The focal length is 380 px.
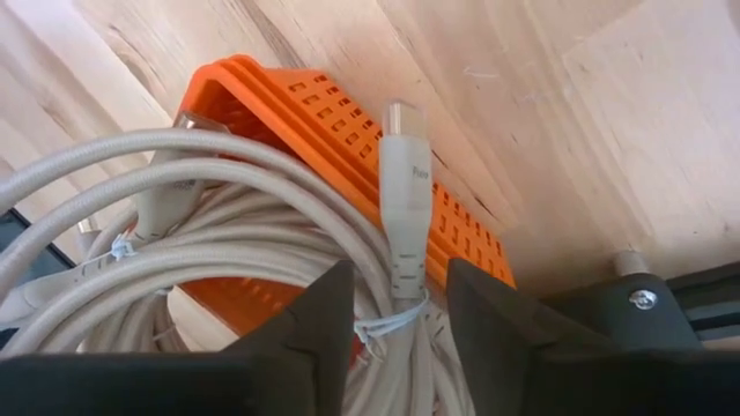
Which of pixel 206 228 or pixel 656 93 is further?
pixel 656 93

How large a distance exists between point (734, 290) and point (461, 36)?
159 millimetres

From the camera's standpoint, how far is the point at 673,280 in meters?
0.17

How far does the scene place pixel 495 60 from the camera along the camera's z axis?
154 mm

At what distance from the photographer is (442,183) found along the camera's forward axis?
19.0cm

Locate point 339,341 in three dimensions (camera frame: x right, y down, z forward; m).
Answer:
(-0.005, 0.026, 0.075)

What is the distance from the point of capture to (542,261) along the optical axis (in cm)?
19.5

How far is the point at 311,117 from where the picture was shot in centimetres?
12.0

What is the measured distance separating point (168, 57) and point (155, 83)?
0.02 m

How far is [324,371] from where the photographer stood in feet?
0.20

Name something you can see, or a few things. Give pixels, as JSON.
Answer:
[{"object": "orange bin", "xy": [346, 121]}]

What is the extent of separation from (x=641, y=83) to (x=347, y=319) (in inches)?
5.66

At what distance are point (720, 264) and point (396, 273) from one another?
6.32 inches

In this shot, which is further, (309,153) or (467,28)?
(467,28)

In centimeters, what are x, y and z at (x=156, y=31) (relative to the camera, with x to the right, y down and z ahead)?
(-11.2, -9.6, 19.9)

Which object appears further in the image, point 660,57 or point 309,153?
point 660,57

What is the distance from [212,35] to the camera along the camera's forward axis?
0.19 m

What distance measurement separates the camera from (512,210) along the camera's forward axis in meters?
0.19
